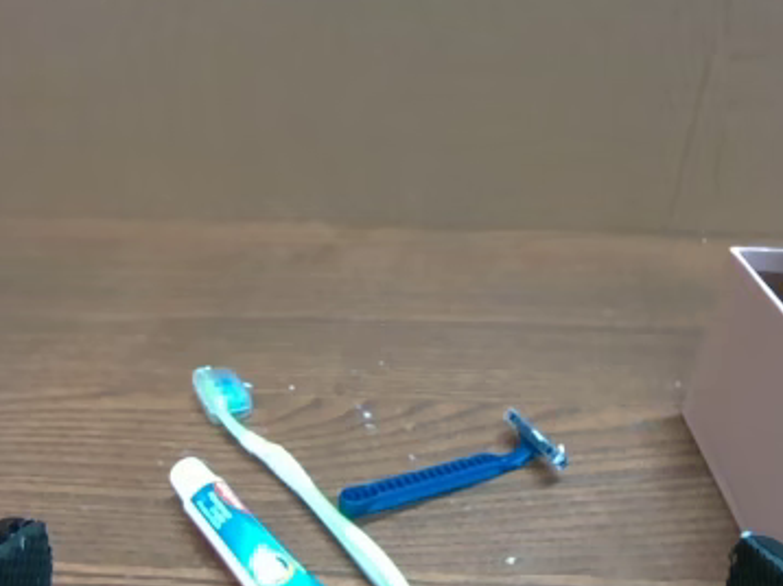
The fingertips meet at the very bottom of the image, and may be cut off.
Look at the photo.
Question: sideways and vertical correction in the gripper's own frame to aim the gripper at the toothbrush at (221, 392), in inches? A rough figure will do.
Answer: The in-plane displacement from the gripper axis to the toothbrush at (221, 392) amounts to 3in left and 5in down.

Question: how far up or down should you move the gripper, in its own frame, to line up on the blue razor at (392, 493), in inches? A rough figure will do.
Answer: For the arm to point straight at the blue razor at (392, 493), its up/down shift in gripper coordinates is 6in down.

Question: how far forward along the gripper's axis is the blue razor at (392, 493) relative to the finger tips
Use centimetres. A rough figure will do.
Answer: Only counting the approach direction, the blue razor at (392, 493) is forward of the fingertip plane by 18cm.

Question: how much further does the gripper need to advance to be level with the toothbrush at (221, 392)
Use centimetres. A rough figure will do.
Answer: Along where the gripper points, the separation between its tips and the toothbrush at (221, 392) is 25cm.

